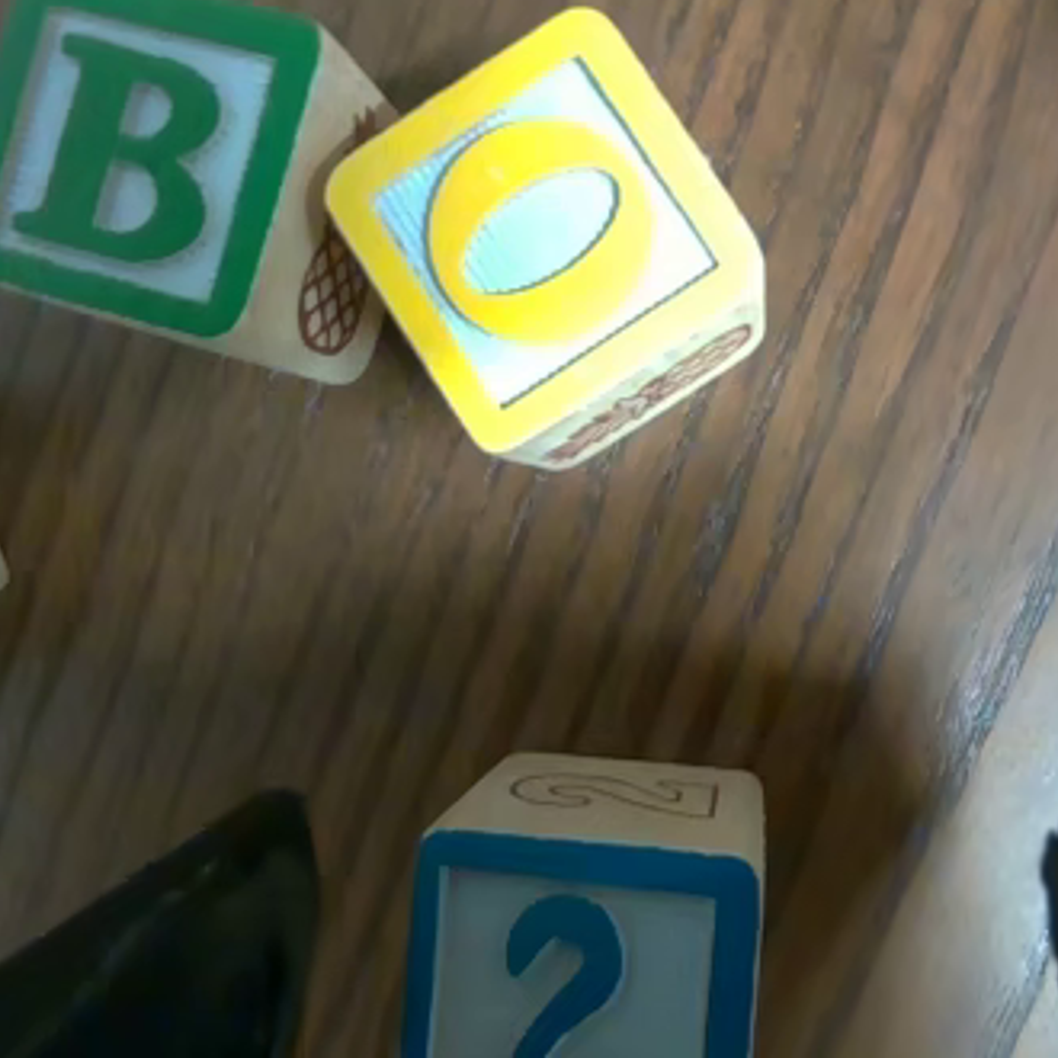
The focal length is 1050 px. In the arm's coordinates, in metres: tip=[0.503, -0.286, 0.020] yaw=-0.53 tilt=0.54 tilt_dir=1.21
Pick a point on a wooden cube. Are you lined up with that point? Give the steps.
Wooden cube: pixel (174, 107)
Spot straight below the gripper: (661, 851)
Offset right in the image ≈ -0.043 m
Offset up in the image ≈ 0.066 m
Image right, in the arm's axes = (cos(yaw), sin(yaw)) = (cos(-0.53), sin(-0.53)) = (0.863, -0.506)
Image up, in the arm's axes = (-sin(yaw), cos(yaw)) = (0.506, 0.863)
Move = offset right × image right + offset up × image up = -0.043 × (0.863, -0.506) + 0.066 × (0.506, 0.863) = (-0.004, 0.079) m
Target = tip + move = (0.503, -0.286) + (-0.004, 0.079) = (0.499, -0.207) m
Distance to move = √((-0.004)² + 0.079²) = 0.079 m
Lined up (within 0.02 m)? 0.079 ≥ 0.02, so no
